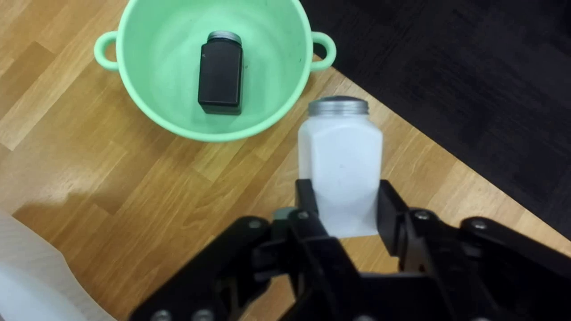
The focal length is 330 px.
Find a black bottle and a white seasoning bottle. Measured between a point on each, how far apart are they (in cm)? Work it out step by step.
Black bottle: pixel (221, 59), depth ~ 27.8 cm
White seasoning bottle: pixel (340, 137), depth ~ 15.5 cm
Offset across the image ~ 11.0 cm
Depth offset = 27.8 - 15.5 = 12.3 cm
Total distance = sqrt(offset across the image**2 + depth offset**2) = sqrt(11.0**2 + 12.3**2) = 16.5 cm
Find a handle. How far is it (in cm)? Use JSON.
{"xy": [108, 37], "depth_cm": 26.8}
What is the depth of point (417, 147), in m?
0.324
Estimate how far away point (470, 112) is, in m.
1.178
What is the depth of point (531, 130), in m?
1.191
